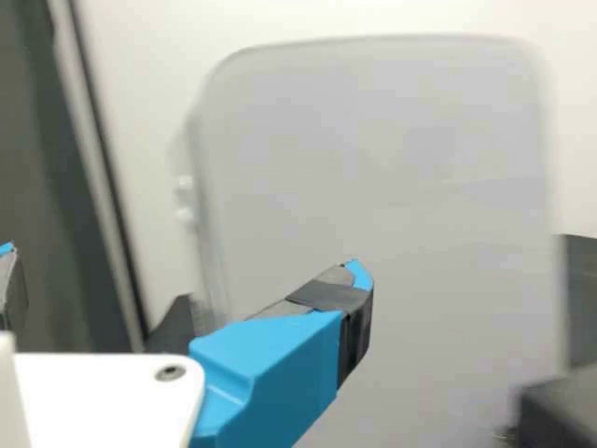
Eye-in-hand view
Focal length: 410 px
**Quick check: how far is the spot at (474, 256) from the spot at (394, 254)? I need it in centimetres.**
About 6.2 centimetres.

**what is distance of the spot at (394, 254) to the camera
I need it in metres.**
About 0.267 metres.

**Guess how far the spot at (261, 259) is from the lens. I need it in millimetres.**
About 244 millimetres.

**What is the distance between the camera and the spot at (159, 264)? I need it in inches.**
About 46.8 inches.

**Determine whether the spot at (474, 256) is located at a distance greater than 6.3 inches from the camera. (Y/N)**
Y.

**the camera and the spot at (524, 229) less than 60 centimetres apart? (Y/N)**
Y.

